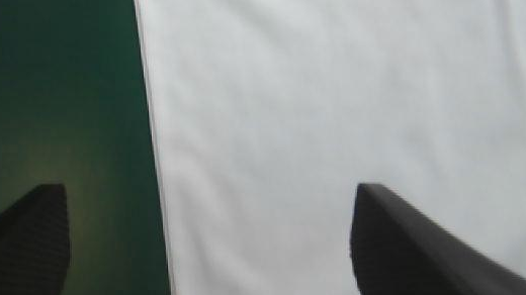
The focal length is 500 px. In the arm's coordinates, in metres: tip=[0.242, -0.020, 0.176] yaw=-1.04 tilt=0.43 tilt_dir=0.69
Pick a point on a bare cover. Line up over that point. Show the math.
Bare cover: pixel (1, 21)
Where the gripper would land: (230, 166)
Error right in the picture ≈ -0.107 m
Error up in the picture ≈ 0.073 m
Picture right, in the arm's axes = (cos(yaw), sin(yaw)) = (cos(-1.04), sin(-1.04)) = (0.506, -0.862)
Picture up, in the arm's axes = (-sin(yaw), cos(yaw)) = (0.862, 0.506)
Move = error right * picture right + error up * picture up = -0.107 * (0.506, -0.862) + 0.073 * (0.862, 0.506) = (0.009, 0.129) m
Target = tip + move = (0.242, -0.020) + (0.009, 0.129) = (0.251, 0.109) m
Length of the move = sqrt(0.009^2 + 0.129^2) = 0.129 m
Lined up before moving (within 0.02 m)? 0.129 >= 0.02, so no
